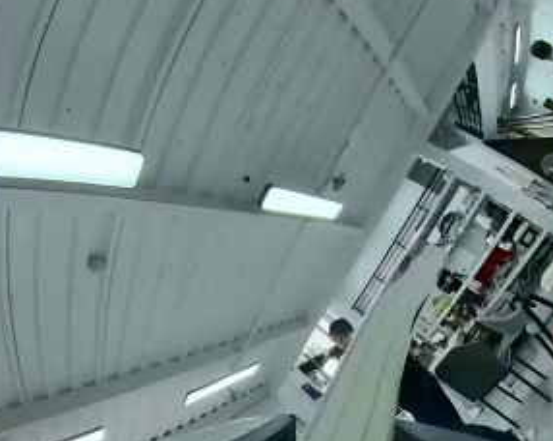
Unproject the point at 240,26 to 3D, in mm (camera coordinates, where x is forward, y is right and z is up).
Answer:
(1800, -260, 1249)

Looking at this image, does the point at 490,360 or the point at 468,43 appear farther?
the point at 468,43

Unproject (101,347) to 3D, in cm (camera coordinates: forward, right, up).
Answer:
(222.6, -152.7, -100.1)

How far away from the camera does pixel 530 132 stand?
412.1 cm

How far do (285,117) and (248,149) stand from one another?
1.359 feet

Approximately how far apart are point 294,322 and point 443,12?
4556mm

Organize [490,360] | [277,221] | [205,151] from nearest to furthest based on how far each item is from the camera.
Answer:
[490,360]
[205,151]
[277,221]

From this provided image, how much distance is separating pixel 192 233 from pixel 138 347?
1233 mm

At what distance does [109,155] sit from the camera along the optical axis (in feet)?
4.532

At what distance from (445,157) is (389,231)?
124.4 cm

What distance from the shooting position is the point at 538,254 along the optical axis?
2.636 m

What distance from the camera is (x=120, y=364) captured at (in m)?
2.449

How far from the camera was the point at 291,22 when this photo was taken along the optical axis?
6.514ft

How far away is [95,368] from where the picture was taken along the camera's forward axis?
2.262 m

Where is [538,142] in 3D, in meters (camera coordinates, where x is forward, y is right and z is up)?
(3.915, 4.426, 1.601)

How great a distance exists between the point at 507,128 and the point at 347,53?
408.8 cm

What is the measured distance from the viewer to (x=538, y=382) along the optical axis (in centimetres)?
149.5

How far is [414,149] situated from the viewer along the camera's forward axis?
3649mm

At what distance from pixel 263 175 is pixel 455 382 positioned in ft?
7.289

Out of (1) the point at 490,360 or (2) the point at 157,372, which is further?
(2) the point at 157,372

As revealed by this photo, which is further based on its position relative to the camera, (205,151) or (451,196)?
(451,196)

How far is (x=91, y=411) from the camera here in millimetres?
2260

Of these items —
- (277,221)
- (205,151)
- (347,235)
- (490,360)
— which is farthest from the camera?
(347,235)
